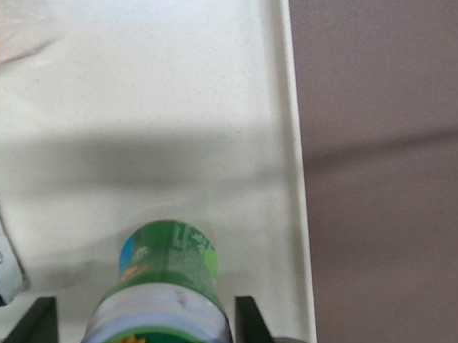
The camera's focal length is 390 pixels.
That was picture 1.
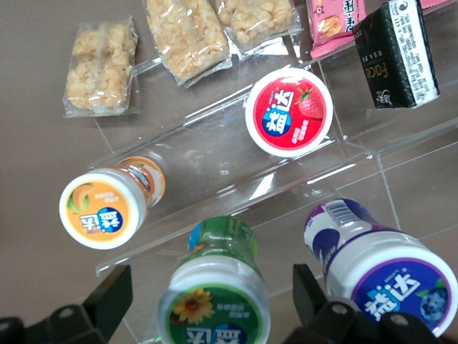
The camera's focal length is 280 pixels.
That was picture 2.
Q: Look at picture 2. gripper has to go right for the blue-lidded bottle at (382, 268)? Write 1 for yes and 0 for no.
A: 1
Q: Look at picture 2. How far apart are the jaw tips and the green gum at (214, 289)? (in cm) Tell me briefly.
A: It measures 3.0 centimeters.
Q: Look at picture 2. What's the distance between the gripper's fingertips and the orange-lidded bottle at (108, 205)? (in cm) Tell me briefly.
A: Around 8.4 centimeters, I'd say.
